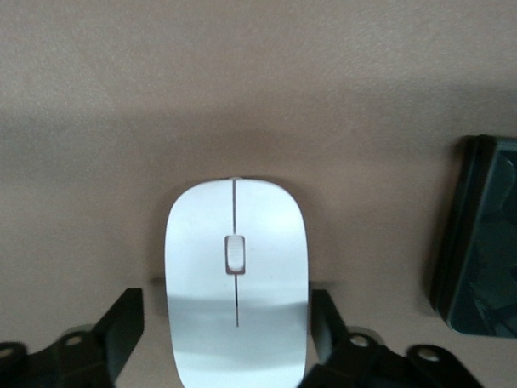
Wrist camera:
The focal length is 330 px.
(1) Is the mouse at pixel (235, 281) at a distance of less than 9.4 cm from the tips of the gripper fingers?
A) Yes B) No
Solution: A
